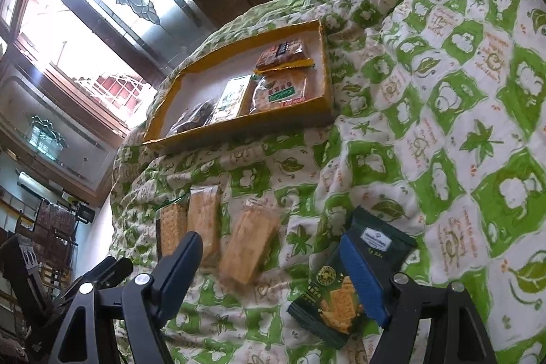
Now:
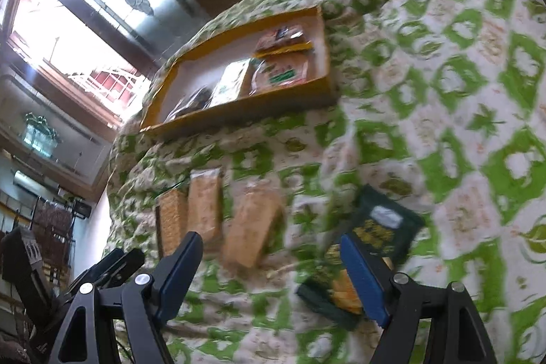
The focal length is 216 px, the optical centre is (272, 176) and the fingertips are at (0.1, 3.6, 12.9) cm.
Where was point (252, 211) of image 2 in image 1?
[248, 229]
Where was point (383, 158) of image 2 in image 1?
[375, 181]
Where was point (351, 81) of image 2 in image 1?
[350, 98]
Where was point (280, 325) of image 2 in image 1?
[272, 340]
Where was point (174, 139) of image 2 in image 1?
[176, 153]
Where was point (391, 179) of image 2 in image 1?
[382, 201]
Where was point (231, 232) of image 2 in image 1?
[228, 249]
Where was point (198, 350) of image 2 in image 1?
[193, 359]
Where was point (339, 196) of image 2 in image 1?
[330, 219]
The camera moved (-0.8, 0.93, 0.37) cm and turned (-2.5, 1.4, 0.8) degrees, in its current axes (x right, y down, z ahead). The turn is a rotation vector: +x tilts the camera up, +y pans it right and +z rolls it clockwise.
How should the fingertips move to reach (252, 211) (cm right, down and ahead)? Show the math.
Match in image 1: (248, 229)
Lens distortion: small
With the camera's turn undone = (248, 229) rotated by (2.5, -1.4, -0.8) degrees = (244, 220)
Parallax in y = 220 - 211 = 9 px, too small to triangulate
Depth ≈ 19.0 cm
Right of the camera = (x - centre x) · depth / focal length = (252 - 272) · 19.0 / 216 = -1.8 cm
Down from the camera = (y - centre y) · depth / focal length = (211 - 176) · 19.0 / 216 = 3.1 cm
Offset = (right, down, depth) - fingertips = (-1.8, 3.1, 19.0) - (0.1, 3.6, 12.9) = (-1.9, -0.5, 6.1) cm
Would the fingertips close on that exact spot? no
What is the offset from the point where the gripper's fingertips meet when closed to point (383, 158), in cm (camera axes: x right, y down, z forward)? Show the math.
Match in image 1: (375, 181)
Lens distortion: too large to triangulate
Depth ≈ 14.6 cm
Right of the camera ≈ 8.3 cm
Down from the camera ≈ -1.3 cm
Offset = (right, down, depth) - fingertips = (8.3, -1.3, 14.6) - (0.1, 3.6, 12.9) = (8.2, -4.9, 1.7) cm
Would the fingertips close on that exact spot? no
